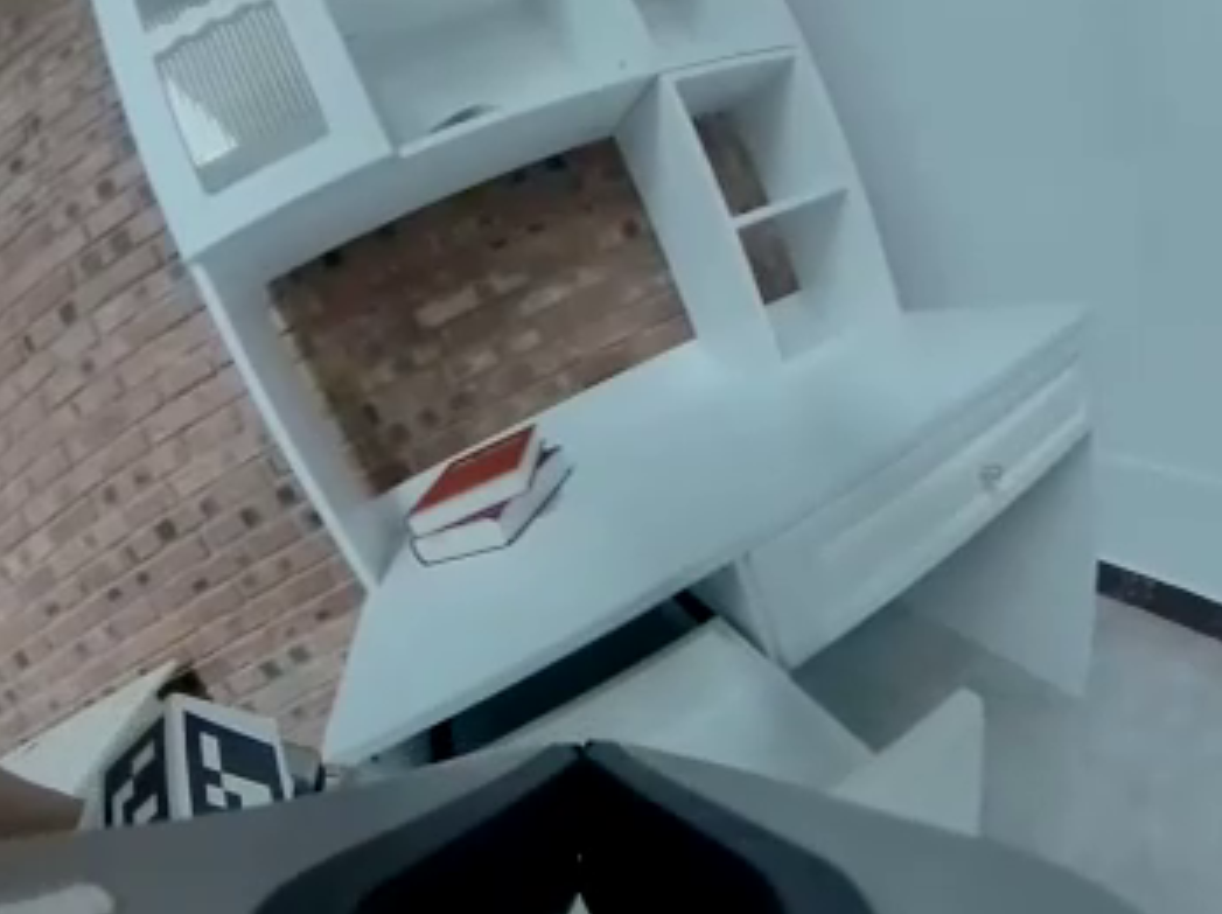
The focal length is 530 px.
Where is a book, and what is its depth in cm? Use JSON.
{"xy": [495, 471], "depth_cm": 67.2}
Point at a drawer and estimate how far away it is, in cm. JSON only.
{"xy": [838, 565], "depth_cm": 46.8}
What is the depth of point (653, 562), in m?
0.456
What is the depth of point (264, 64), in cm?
51.4
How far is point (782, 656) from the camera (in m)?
0.472
